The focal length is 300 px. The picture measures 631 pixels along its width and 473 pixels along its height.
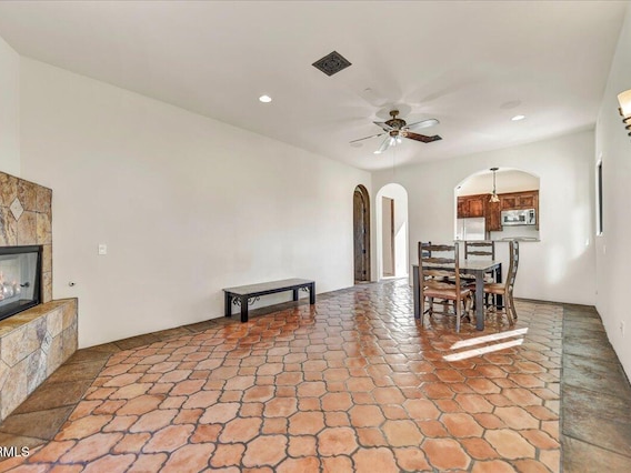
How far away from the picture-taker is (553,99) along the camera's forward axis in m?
3.85

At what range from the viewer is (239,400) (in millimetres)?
2196

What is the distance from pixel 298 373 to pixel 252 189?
10.4 ft

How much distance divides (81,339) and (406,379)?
10.9 ft

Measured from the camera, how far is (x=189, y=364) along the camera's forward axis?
9.19 ft

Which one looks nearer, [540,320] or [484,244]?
[540,320]

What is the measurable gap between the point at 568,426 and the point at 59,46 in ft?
16.4

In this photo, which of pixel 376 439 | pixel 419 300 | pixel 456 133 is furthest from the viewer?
pixel 456 133

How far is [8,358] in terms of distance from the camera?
199cm

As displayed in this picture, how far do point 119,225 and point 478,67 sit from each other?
4267mm

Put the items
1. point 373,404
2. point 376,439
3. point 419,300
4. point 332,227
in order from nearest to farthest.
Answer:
point 376,439 → point 373,404 → point 419,300 → point 332,227

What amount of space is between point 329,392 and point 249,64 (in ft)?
10.1

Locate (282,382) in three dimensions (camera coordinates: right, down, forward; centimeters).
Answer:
(-28, 121, 247)

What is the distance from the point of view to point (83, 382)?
2430 millimetres

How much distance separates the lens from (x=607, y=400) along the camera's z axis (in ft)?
7.39

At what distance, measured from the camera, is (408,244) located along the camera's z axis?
735 cm

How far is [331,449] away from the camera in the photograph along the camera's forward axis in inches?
66.9

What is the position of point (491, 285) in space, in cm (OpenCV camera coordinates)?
(251, 71, 437)

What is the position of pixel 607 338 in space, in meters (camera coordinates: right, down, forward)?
(3.30, 1.15, 3.52)

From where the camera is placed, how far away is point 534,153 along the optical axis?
5624 mm

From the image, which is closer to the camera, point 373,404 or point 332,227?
point 373,404

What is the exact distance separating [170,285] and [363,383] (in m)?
2.76

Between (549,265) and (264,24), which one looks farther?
(549,265)
